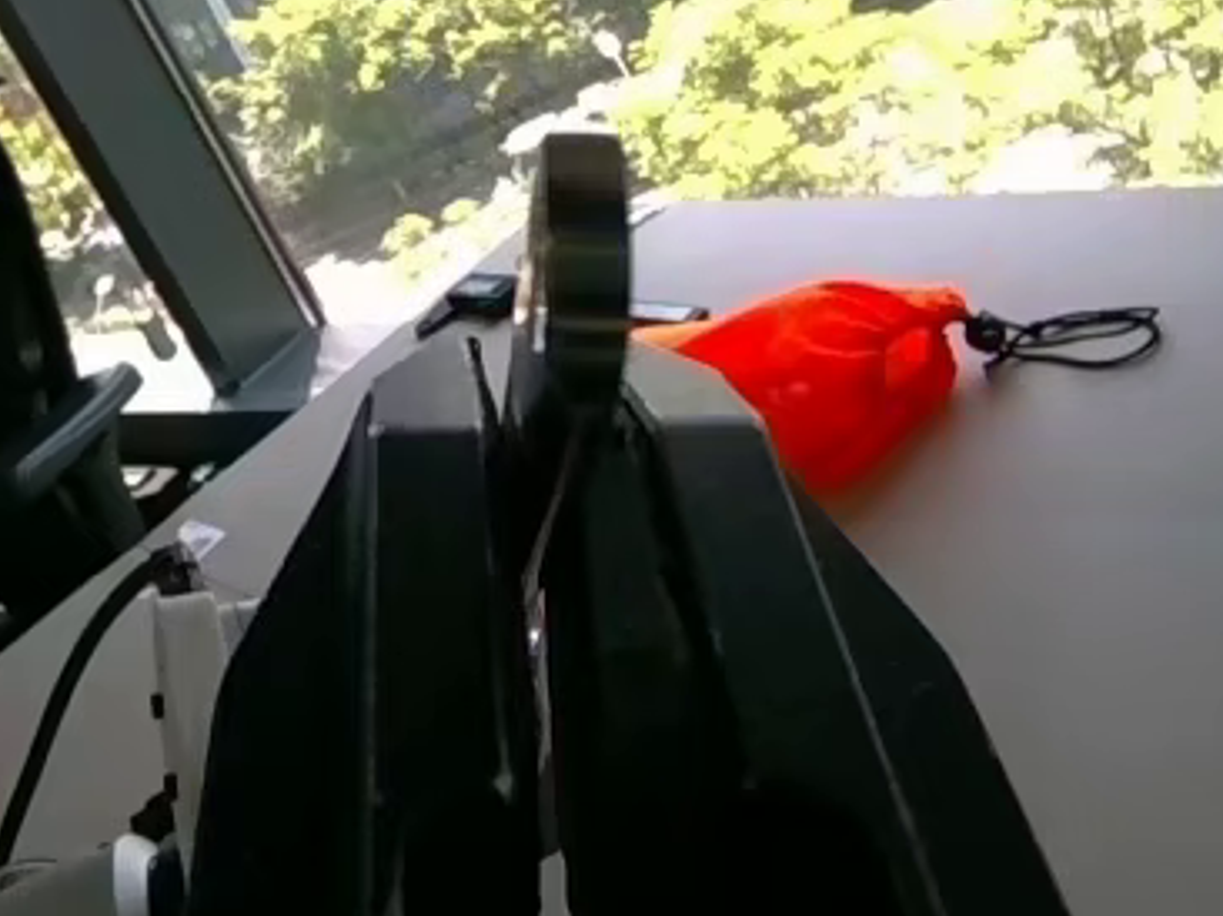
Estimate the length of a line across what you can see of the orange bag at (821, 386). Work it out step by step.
Physical size: about 7.9 cm
Endpoints: (796, 293), (848, 483)
Size in the image = sqrt((848 - 796)^2 + (483 - 293)^2) = 197 px
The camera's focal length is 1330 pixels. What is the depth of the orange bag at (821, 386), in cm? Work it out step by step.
Depth = focal length * physical size / size in the image = 1330 * 7.9 / 197 = 53.3 cm
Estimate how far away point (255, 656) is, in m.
0.069
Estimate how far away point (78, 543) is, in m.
1.085
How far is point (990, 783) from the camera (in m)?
0.062
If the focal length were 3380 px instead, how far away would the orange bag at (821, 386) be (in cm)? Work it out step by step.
Depth = focal length * physical size / size in the image = 3380 * 7.9 / 197 = 135.5 cm
